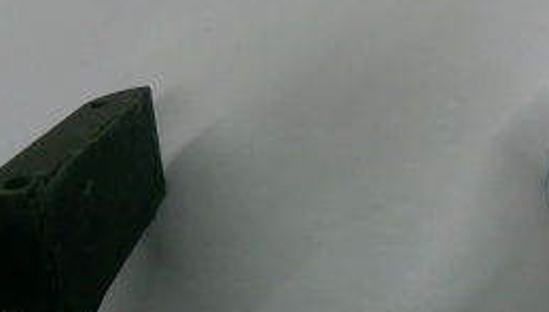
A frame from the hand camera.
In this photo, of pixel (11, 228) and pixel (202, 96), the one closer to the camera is pixel (11, 228).
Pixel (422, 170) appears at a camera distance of 4.0 inches.
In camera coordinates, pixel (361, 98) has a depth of 4.3 inches.
